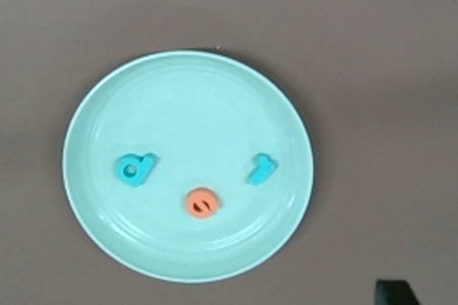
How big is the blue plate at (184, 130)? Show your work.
Actual size ≈ 19.4 cm
Edges: (64, 167), (312, 167)
Size in pixels = 312 − 64 = 248 px
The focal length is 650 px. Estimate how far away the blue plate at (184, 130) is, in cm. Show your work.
Depth = focal length × actual size ÷ size in pixels = 650 × 19.4 ÷ 248 = 50.8 cm
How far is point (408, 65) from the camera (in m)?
0.498
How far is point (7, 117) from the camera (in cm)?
52.6
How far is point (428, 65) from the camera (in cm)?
49.7
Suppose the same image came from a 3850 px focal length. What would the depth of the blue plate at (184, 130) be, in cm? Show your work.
Depth = focal length × actual size ÷ size in pixels = 3850 × 19.4 ÷ 248 = 301.2 cm
